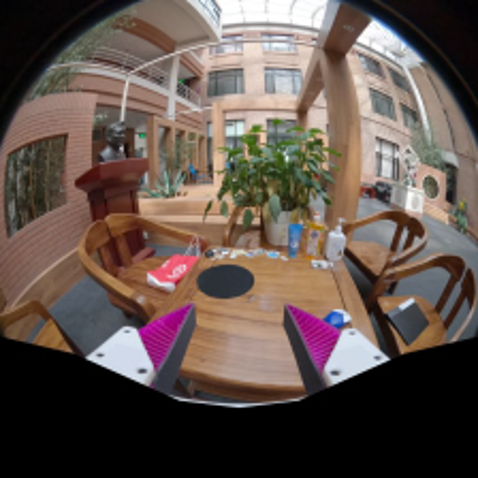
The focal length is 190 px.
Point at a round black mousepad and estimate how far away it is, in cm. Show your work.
Pixel: (227, 280)
Edge pixels: (197, 281), (252, 281)
Size in the image = 252 - 197 = 55 px
Real size: about 20.8 cm
Depth = focal length * real size / size in the image = 190 * 20.8 / 55 = 71.9 cm
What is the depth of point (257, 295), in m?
0.61
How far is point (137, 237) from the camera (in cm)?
178.1
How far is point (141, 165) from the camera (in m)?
1.55
